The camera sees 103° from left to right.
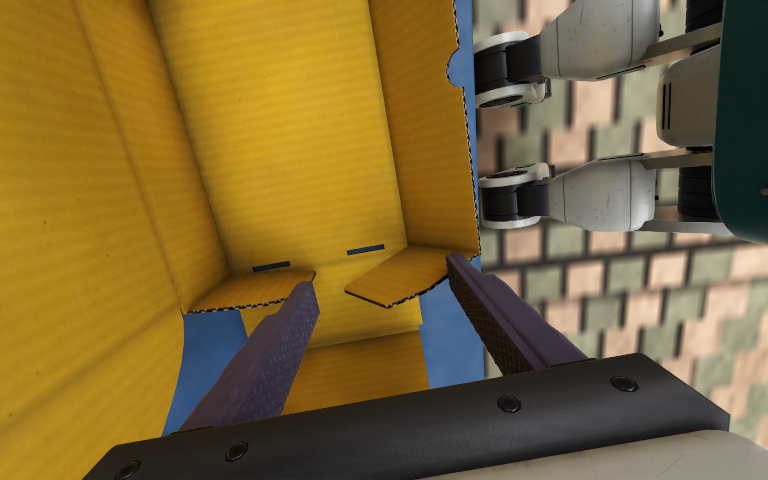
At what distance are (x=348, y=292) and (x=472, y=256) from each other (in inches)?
3.65

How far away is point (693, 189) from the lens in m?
0.461

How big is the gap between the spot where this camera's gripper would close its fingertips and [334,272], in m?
0.086

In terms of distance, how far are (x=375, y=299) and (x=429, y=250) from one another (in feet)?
0.231

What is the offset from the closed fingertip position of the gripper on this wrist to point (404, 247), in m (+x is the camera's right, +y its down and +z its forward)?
(0.020, -0.023, 0.071)

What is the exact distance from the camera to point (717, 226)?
0.440 metres

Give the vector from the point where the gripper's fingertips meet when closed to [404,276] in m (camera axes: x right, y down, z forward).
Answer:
(0.016, -0.004, 0.014)

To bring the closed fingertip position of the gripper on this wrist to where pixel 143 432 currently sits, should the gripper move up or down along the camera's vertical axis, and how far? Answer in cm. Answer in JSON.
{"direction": "down", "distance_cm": 6.9}

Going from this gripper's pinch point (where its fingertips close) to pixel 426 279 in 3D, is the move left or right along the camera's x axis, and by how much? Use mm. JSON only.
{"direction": "right", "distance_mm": 30}

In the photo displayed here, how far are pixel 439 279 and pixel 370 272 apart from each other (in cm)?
6.3

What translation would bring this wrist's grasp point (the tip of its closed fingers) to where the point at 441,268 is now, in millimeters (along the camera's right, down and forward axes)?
(41, -10, 8)

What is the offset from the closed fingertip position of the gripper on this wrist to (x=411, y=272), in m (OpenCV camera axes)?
(0.021, -0.006, 0.016)

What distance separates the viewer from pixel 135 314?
0.546 feet

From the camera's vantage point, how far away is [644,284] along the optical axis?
114.4 cm

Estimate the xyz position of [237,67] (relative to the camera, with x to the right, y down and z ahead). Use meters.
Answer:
(-0.114, -0.134, 0.240)

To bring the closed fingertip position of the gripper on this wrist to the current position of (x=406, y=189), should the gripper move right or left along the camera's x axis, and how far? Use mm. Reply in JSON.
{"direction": "right", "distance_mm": 20}

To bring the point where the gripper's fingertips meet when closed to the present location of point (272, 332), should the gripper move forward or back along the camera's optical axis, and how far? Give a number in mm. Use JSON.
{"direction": "back", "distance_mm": 67}

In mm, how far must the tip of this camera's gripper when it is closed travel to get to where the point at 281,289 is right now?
83

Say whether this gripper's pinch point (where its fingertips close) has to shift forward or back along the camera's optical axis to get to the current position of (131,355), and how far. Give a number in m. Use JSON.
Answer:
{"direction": "back", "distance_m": 0.047}

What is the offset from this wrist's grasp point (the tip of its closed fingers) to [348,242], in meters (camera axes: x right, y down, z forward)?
(-0.030, -0.027, 0.068)
